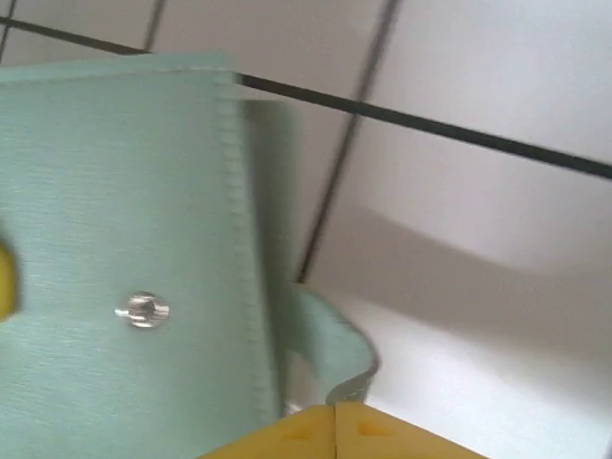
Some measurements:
Question: Depth check: is the card holder located at 92,278 in front of pixel 555,253 from the camera's point of view?
Answer: yes

Question: Is pixel 355,139 farther from the camera than the metal snap located at 144,310, or is it the other way around?
Answer: pixel 355,139

Question: Is pixel 60,379 or is pixel 215,46 the farther one from the camera?
Answer: pixel 215,46

Question: What distance is pixel 575,284 from the camera at?
Answer: roughly 12.9 centimeters

Question: Checking: how far is pixel 1,97 from my camera right now?
Answer: roughly 10.0 centimeters

Question: dist the card holder located at 92,278 to pixel 355,139?
Answer: roughly 9.0 centimeters

